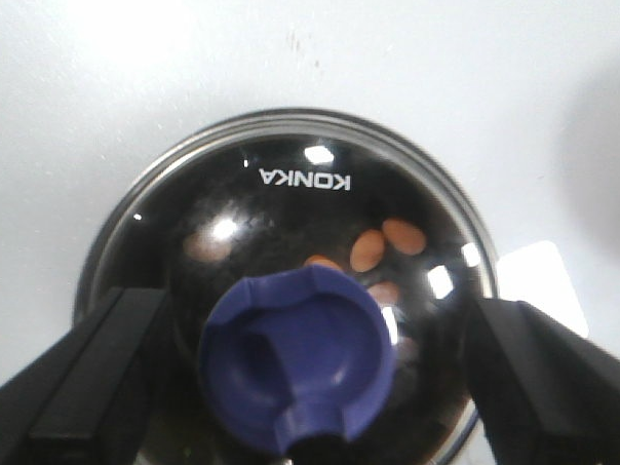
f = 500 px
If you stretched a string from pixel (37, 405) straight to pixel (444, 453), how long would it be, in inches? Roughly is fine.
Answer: I'd say 7 inches.
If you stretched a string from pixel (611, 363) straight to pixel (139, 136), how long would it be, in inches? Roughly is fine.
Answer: I'd say 11 inches.
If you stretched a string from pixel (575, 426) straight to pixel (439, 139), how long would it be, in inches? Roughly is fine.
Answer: I'd say 10 inches.
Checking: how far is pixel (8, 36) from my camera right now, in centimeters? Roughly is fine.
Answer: I'd estimate 28 centimeters.
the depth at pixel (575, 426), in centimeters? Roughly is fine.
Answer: Depth: 7 centimeters.
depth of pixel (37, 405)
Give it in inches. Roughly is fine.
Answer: Approximately 3 inches.
